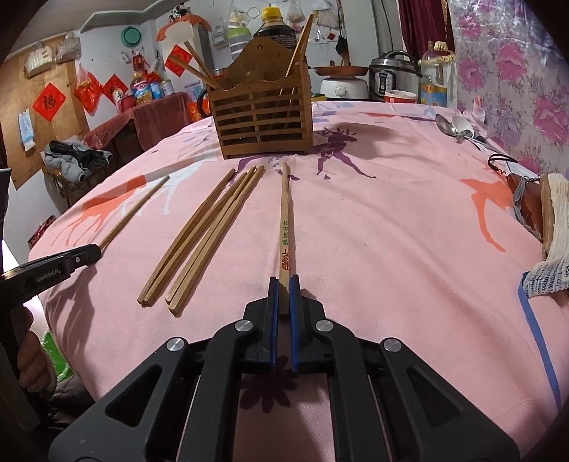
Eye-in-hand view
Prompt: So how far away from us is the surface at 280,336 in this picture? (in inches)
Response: Approx. 4.1 in.

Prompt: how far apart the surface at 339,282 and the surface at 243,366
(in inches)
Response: Approx. 3.1 in.

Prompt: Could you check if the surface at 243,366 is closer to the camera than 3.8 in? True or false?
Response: True.

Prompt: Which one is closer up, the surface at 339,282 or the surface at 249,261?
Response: The surface at 339,282.

